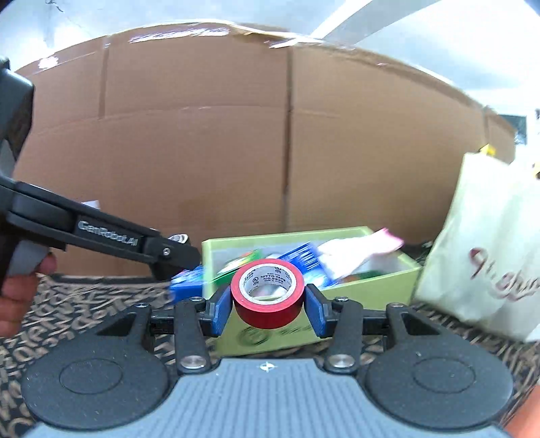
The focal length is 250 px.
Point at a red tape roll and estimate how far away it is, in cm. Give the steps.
Position in the image: (261, 314)
Endpoints: (234, 300), (304, 287)
Apparent size = √((304 - 234)² + (300 - 287)²) = 71 px
Actual size ≈ 3.4 cm
Distance = focal length · actual size / apparent size = 250 · 3.4 / 71 = 12.0 cm
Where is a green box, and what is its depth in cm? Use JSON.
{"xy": [240, 338], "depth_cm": 25.0}
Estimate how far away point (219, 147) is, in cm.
41.0
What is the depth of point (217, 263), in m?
0.371
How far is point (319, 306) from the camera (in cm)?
9.7
